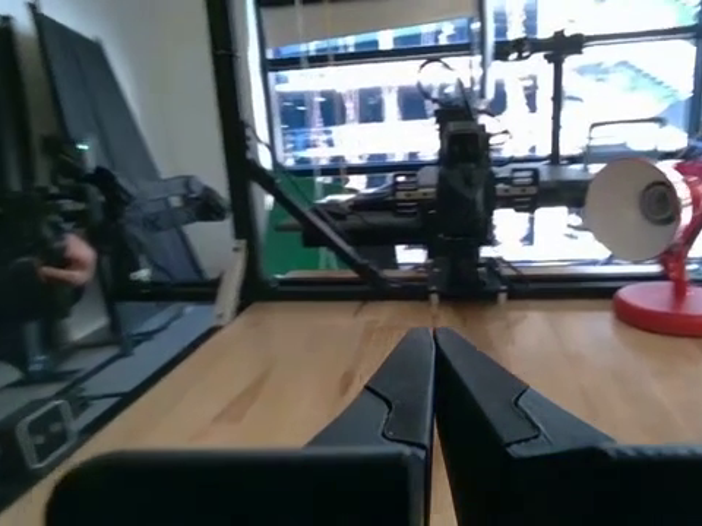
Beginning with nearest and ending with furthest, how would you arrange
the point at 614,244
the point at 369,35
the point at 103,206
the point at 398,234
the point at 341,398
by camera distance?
the point at 341,398, the point at 614,244, the point at 103,206, the point at 398,234, the point at 369,35

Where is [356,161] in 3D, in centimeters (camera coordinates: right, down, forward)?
(4.9, -77.6, 363.5)

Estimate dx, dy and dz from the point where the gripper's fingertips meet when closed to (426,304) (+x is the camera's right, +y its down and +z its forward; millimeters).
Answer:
(101, 48, 642)

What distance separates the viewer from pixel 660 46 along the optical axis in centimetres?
304.8

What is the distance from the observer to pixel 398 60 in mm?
3430

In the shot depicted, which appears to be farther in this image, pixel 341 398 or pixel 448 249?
pixel 448 249

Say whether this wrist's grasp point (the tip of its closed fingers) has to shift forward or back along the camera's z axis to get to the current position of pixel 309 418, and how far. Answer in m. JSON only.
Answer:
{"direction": "forward", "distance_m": 0.360}

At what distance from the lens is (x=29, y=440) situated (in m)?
0.409

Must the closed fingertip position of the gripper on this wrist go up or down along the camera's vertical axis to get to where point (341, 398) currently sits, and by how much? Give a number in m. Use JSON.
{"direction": "down", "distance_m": 0.123}

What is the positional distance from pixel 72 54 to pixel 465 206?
306.9cm

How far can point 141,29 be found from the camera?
3340mm

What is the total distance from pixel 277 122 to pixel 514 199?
339.1 centimetres

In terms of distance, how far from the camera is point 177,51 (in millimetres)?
3358

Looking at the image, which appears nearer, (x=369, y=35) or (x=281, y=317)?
(x=281, y=317)

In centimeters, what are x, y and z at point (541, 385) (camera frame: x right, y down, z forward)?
(20.2, 12.9, 48.4)

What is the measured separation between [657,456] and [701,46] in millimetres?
4065

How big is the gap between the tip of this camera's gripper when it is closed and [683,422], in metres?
0.422

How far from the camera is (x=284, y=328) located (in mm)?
704

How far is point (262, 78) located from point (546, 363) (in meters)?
3.629

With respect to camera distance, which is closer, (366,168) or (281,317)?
(281,317)

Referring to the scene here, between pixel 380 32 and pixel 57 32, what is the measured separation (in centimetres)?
199.9

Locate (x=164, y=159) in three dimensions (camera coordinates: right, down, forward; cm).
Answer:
(-132.7, -74.0, 352.2)

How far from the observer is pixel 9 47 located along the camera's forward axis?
261.5cm

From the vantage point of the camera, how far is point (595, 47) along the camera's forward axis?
3149mm

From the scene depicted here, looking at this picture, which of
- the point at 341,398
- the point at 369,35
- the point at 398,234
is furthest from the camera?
the point at 369,35

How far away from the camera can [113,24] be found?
130.27 inches

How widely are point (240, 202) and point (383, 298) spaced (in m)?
0.285
